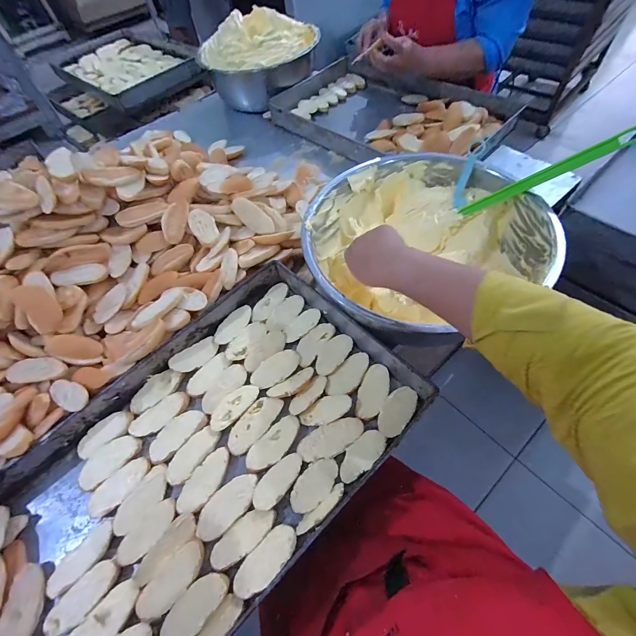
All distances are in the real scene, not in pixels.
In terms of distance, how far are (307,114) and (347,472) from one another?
99.5 cm

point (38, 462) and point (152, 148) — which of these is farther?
point (152, 148)

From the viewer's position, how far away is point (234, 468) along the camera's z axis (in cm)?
46.9

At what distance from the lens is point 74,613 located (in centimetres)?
39.5

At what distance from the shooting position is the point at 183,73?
123.4 centimetres

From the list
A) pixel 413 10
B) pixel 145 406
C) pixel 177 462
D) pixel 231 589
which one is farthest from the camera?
pixel 413 10

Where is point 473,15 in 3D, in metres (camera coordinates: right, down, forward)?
(0.403, -0.784, 0.834)

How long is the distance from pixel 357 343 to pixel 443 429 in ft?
2.526

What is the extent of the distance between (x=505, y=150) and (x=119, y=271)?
0.962 meters

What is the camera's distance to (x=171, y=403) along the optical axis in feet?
1.733

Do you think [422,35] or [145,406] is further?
[422,35]

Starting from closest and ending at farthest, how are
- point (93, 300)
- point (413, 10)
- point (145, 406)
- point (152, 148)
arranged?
point (145, 406) < point (93, 300) < point (152, 148) < point (413, 10)

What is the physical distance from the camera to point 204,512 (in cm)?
43.8

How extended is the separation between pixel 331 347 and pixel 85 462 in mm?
415

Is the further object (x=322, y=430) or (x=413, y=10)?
(x=413, y=10)

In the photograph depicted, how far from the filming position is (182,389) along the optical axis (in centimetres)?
54.5

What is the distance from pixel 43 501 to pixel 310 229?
580 mm

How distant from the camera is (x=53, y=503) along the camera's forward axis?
0.475m

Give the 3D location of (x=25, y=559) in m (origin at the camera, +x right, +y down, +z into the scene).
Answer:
(-0.401, 0.331, 0.441)

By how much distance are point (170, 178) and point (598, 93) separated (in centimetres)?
262.9

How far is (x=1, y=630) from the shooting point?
38.7 centimetres

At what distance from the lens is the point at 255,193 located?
0.689 m

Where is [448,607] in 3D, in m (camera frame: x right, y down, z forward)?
(0.104, 0.232, 0.258)
